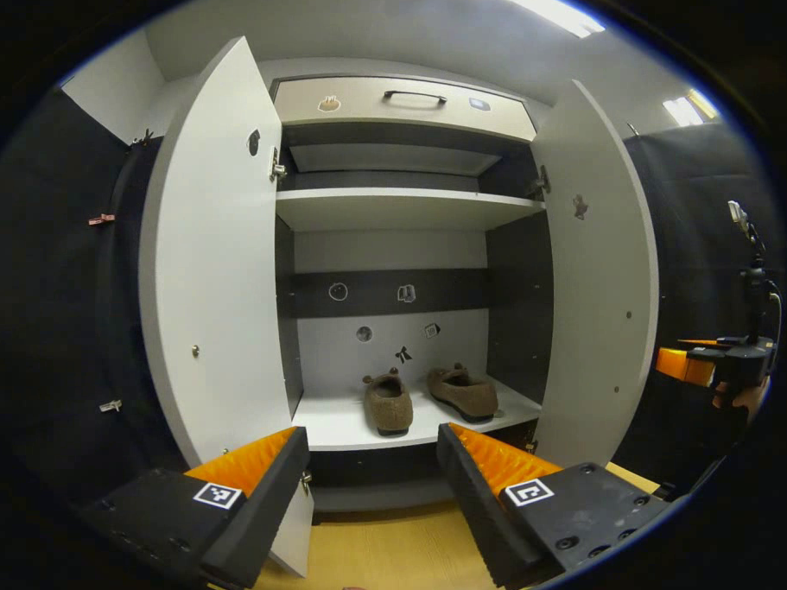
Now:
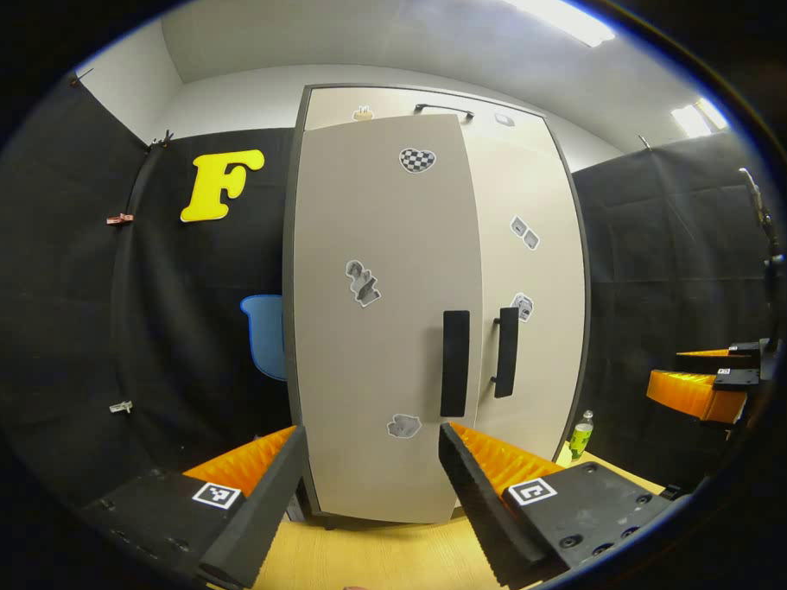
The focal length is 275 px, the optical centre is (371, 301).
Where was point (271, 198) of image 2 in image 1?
hidden
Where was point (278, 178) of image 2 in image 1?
hidden
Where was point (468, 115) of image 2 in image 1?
[440, 100]
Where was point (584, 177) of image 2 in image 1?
hidden
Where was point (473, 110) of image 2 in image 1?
[447, 95]
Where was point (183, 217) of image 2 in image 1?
hidden
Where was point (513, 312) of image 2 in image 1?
moved
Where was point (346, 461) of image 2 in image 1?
moved
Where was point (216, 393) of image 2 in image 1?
hidden
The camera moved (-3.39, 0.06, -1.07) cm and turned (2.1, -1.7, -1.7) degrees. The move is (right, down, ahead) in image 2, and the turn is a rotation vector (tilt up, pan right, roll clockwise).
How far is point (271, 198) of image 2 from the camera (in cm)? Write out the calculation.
Same point in image 1: hidden, so can't triangulate
Depth by eye ≈ 83.6 cm
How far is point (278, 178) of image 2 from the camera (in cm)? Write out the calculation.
Same point in image 1: hidden, so can't triangulate
Depth by eye ≈ 84.1 cm
